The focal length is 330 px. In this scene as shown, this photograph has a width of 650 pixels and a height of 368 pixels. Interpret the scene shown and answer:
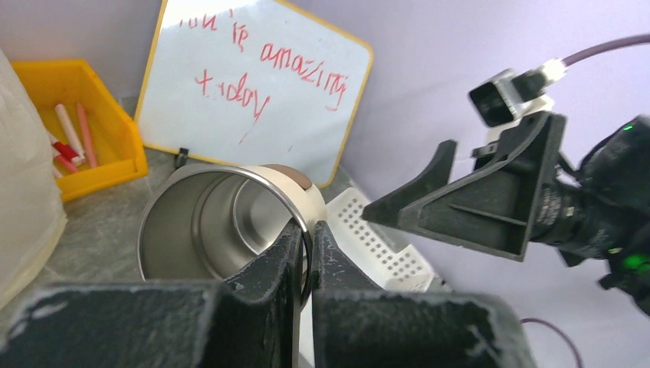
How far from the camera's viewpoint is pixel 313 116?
597mm

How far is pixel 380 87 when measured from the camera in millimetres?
686

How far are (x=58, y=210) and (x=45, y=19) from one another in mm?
257

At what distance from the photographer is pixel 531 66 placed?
1.747 ft

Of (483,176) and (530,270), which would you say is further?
(530,270)

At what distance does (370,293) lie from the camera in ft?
0.113

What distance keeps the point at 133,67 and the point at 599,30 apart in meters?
0.714

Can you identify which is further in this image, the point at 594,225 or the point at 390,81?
the point at 390,81

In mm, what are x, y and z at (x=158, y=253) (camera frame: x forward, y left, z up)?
(148, 74, -30)

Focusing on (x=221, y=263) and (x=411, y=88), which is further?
(x=411, y=88)

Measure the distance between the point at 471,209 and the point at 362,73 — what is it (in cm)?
45.7

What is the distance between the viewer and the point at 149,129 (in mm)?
491

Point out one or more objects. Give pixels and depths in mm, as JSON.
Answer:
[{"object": "mug", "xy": [207, 222], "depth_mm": 170}]

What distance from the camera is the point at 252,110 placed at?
0.548 meters

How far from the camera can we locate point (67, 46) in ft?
1.448

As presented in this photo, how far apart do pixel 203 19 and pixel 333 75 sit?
8.96 inches

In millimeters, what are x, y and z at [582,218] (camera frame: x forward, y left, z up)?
(260, -206, -25)

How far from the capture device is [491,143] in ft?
0.965
